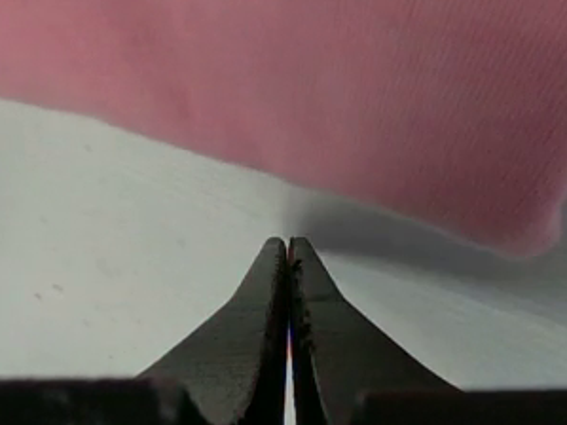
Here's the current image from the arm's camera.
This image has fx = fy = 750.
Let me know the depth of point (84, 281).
21.5 cm
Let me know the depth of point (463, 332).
15.1 cm
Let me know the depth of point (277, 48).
12.0 cm
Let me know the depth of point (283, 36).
11.8 cm
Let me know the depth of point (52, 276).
22.2 cm
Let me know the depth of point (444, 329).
15.3 cm
